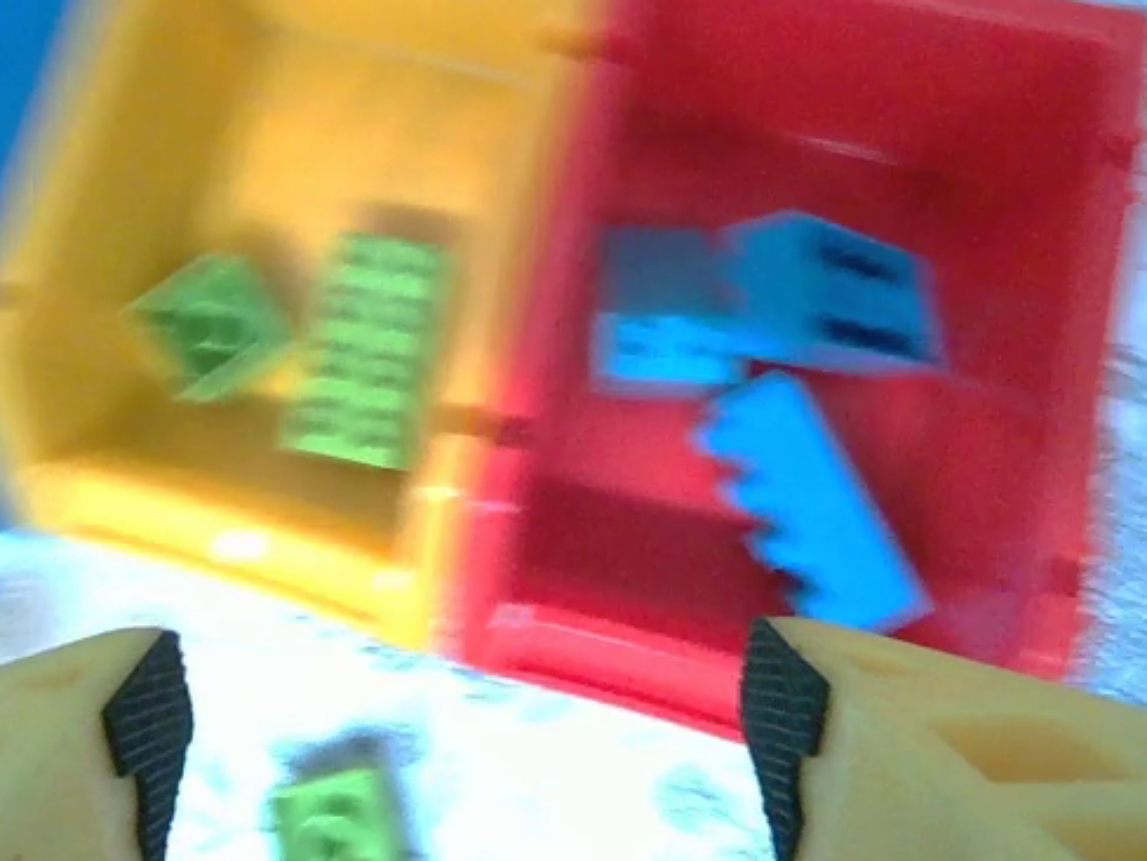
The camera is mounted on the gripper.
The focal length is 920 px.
Scanning the photo from the right edge inward, does the small blue lego at 663,323 show up later than the stray green brick at 219,328?
A: yes
B: no
B
If something were placed exactly halfway between the stray green brick at 219,328 and the small blue lego at 663,323, would it appear to the right of the stray green brick at 219,328?
A: yes
B: no
A
